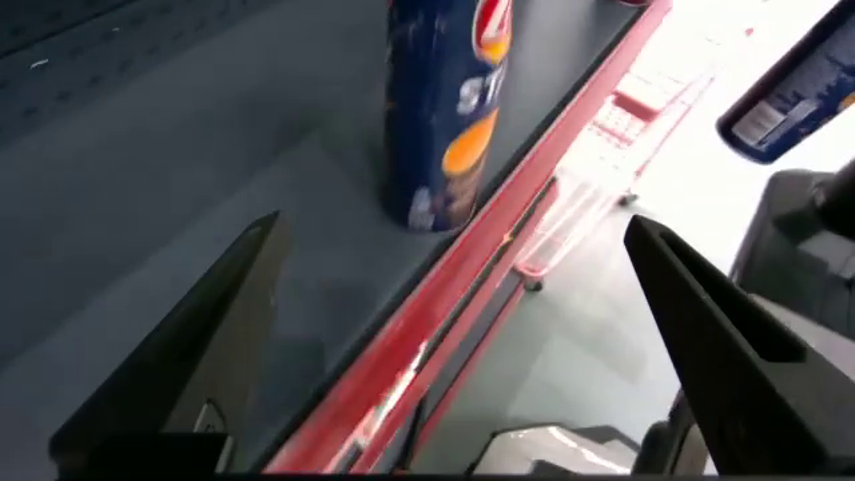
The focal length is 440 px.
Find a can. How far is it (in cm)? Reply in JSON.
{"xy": [449, 34], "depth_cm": 18.5}
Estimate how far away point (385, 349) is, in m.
0.27
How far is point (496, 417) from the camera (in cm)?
112.9
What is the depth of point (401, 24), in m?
0.20
